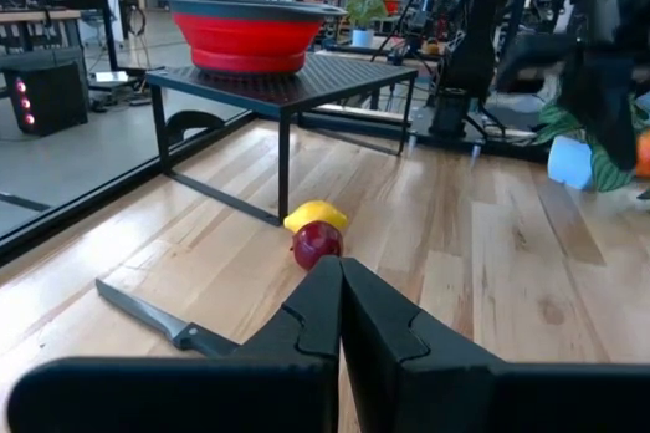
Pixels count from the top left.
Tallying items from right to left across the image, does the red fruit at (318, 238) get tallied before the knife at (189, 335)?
yes
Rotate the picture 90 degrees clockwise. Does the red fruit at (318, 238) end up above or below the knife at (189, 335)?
below
